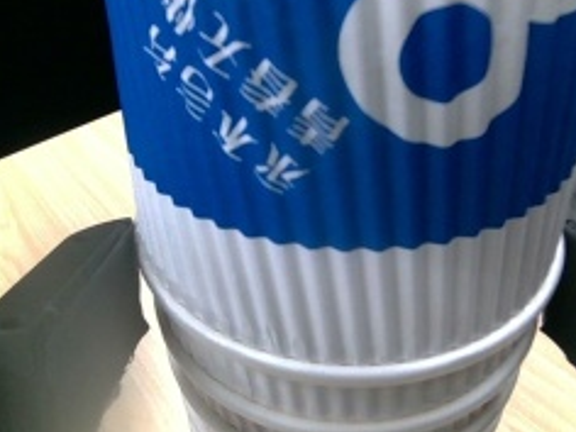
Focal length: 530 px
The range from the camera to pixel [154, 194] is 2.4 in.
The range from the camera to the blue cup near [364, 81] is 1.8 in.
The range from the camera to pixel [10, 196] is 20.2 in.
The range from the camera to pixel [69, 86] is 28.2 in.
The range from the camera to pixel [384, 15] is 1.6 in.
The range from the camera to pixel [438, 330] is 2.4 in.
